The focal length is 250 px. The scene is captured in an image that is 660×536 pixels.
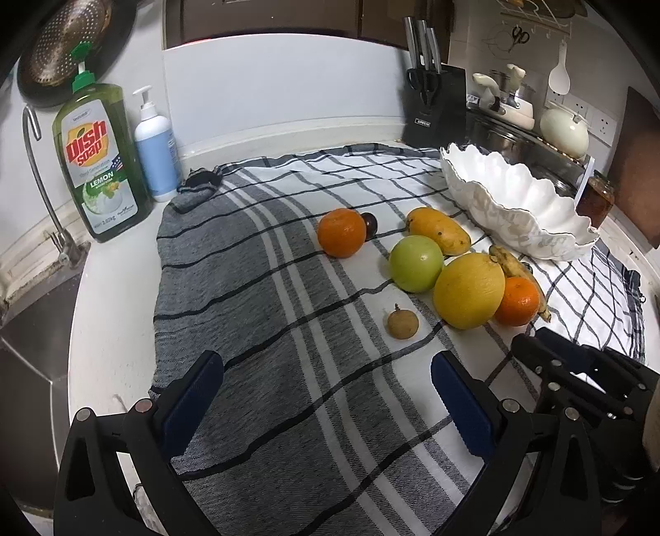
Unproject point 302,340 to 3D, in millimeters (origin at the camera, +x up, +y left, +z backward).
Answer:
(-44, 18, -181)

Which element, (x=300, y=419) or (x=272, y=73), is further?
(x=272, y=73)

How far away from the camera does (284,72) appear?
0.339 meters

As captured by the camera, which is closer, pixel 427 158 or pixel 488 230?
pixel 488 230

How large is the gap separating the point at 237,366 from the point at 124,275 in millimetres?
191

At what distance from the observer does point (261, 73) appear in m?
0.323

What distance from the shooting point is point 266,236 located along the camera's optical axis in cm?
26.4

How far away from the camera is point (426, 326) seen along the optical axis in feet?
0.622

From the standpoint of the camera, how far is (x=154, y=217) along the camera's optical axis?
0.300m

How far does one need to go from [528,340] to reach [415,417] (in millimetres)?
96

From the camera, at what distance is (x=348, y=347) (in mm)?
178

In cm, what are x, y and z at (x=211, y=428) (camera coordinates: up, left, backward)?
(-9.4, 7.4, -12.9)

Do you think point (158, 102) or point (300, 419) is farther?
point (158, 102)

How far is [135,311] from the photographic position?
19.1 cm

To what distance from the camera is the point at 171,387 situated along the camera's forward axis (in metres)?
0.073

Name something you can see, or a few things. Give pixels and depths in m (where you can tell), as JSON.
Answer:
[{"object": "pump bottle", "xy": [155, 155], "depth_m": 0.270}, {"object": "tan fruit", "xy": [402, 324], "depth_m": 0.176}, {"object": "knife block", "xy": [435, 103], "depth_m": 0.421}, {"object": "sink", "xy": [25, 330]}]

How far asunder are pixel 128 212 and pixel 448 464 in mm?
442

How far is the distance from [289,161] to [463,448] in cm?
44.5
